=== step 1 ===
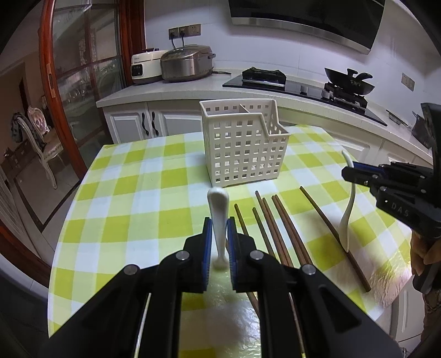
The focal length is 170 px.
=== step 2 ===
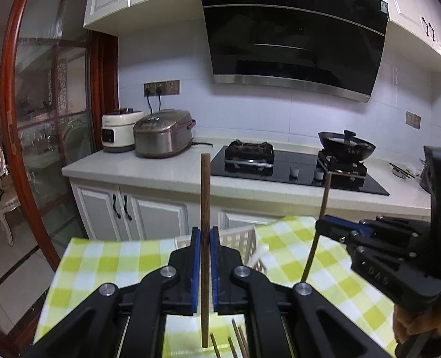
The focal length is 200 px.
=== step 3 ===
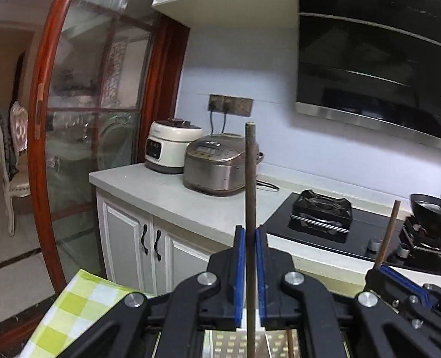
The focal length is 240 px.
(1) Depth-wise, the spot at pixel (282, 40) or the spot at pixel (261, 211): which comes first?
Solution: Going with the spot at pixel (261, 211).
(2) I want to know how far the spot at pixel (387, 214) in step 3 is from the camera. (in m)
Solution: The depth is 0.876 metres.
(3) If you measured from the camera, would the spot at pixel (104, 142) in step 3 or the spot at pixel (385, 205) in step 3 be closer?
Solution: The closer one is the spot at pixel (385, 205) in step 3.
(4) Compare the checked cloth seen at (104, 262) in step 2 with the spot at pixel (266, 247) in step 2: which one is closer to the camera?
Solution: That's the spot at pixel (266, 247) in step 2.
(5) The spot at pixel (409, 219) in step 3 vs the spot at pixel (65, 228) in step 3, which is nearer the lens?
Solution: It looks like the spot at pixel (409, 219) in step 3 is nearer.
